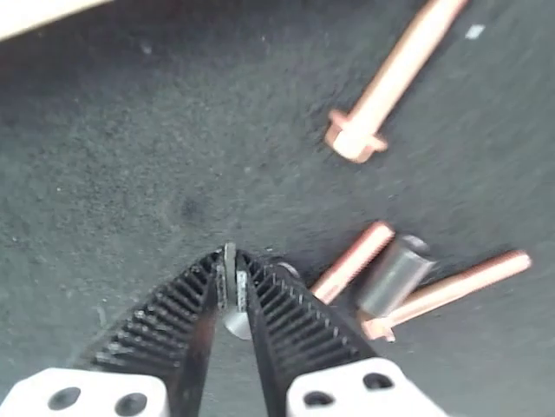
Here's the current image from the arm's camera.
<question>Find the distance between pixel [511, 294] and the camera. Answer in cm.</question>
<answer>approx. 17.8 cm</answer>
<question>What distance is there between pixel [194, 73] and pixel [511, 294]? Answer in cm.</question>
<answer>approx. 16.5 cm</answer>
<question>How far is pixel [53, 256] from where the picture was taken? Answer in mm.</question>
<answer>approx. 173 mm</answer>
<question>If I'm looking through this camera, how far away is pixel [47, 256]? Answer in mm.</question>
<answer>approx. 173 mm</answer>
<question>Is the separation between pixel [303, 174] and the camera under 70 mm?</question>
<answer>nope</answer>
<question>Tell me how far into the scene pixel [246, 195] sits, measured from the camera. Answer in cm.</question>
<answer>approx. 15.7 cm</answer>
